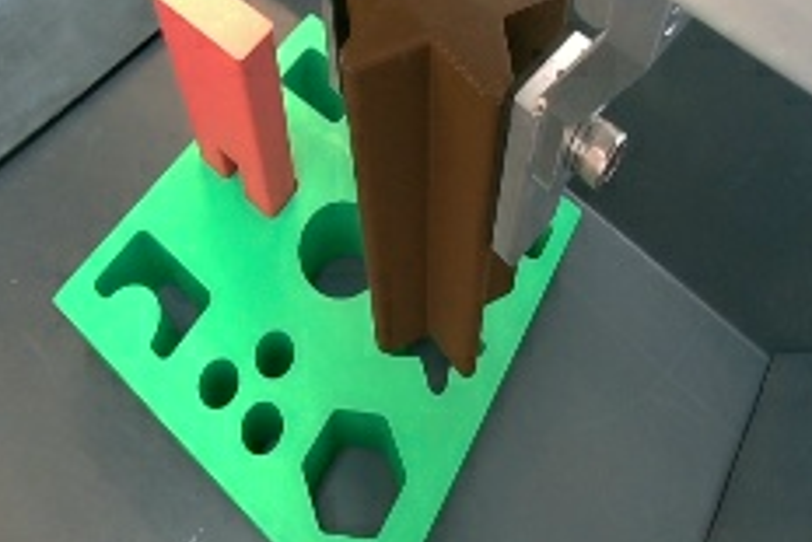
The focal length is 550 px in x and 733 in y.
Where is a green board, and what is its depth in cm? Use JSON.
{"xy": [288, 428], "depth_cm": 28.7}
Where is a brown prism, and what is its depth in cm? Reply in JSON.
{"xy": [442, 26], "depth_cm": 11.6}
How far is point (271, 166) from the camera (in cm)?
31.2
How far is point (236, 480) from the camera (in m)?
0.275
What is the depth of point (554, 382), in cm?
35.9
